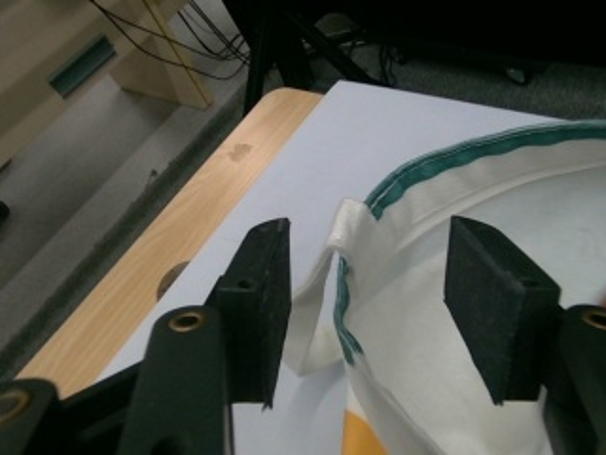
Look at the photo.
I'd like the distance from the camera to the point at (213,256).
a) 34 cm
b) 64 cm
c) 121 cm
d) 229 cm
a)
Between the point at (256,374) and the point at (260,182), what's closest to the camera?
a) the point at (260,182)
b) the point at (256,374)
b)
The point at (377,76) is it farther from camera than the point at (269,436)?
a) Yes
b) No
a)
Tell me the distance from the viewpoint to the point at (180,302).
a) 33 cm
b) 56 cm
a)
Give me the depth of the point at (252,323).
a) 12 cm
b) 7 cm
b)
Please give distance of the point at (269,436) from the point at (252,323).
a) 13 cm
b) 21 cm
b)
